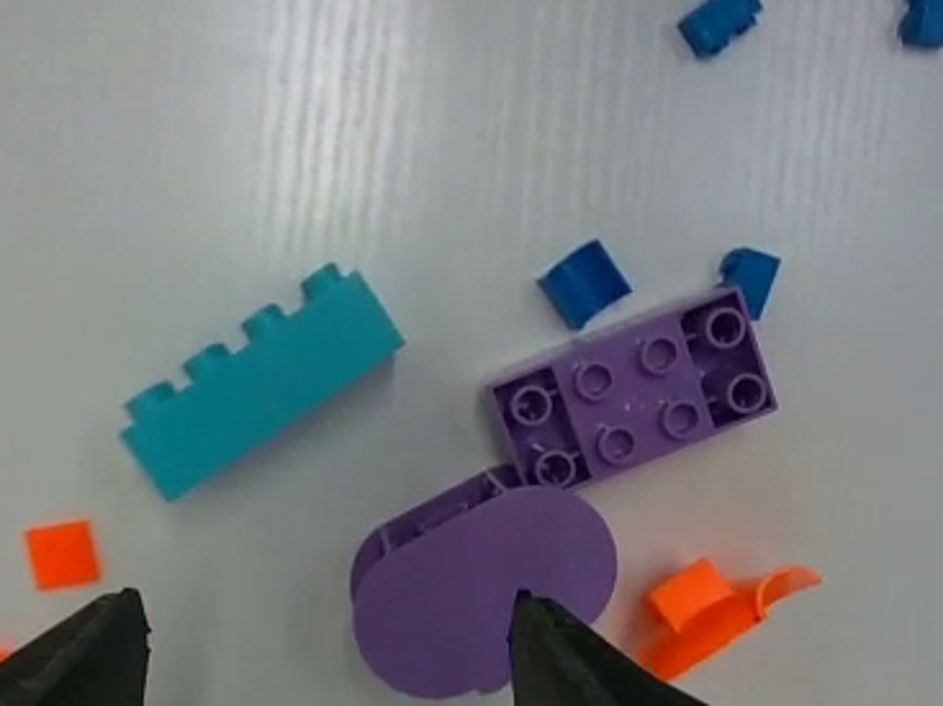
Which is the closer of the cyan brick at (263,381) and the purple studded brick at (638,388) to the gripper's fingertips?
cyan brick
left or right: which way must the tiny orange square shift to be centred horizontally in the frame?
right
Which way in the image, up or down, should the robot move the tiny orange square to put it at the cyan brick at (263,381)?
up
